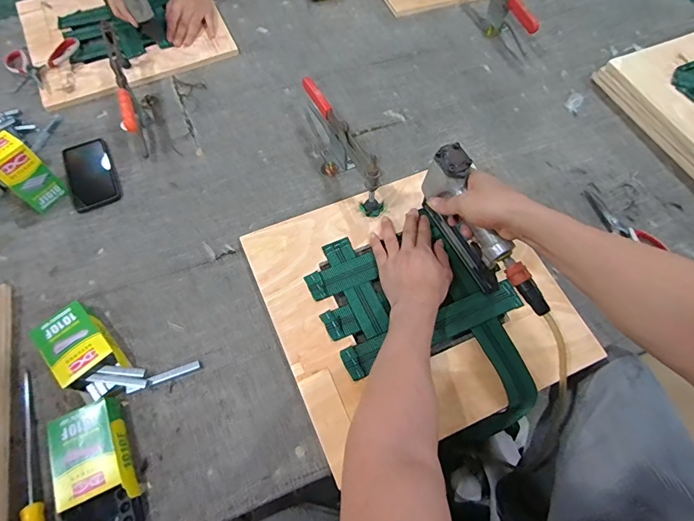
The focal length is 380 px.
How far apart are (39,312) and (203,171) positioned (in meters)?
0.347

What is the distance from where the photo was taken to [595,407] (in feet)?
1.882

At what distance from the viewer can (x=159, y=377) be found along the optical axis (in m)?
0.549

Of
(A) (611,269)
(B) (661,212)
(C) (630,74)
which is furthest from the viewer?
(C) (630,74)

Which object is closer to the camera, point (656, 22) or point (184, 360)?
point (184, 360)

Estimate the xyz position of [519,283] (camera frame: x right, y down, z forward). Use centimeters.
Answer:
(22.9, 3.0, 51.0)

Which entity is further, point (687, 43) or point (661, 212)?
point (687, 43)

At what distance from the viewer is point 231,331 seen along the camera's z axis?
58.5 centimetres

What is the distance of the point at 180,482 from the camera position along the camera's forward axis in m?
0.493

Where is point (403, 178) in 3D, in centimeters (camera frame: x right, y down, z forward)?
(10.3, -15.0, 70.1)

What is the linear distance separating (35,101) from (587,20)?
1257 millimetres

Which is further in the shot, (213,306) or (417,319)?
(213,306)

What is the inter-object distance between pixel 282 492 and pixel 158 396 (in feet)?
0.710

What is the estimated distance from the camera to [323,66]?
2.790 feet

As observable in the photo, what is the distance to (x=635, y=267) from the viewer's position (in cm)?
39.1

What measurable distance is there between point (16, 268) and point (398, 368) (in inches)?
25.09

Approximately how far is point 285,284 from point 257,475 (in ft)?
0.865

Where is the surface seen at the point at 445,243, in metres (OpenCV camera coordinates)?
(0.160, -0.027, 0.622)

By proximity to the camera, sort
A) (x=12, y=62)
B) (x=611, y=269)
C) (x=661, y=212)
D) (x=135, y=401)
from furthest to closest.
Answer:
(x=12, y=62) > (x=661, y=212) > (x=135, y=401) > (x=611, y=269)

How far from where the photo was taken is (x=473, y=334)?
56.7 cm

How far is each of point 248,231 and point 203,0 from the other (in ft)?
2.046

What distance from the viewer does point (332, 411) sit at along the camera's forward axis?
516 mm

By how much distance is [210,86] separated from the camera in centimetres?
82.5
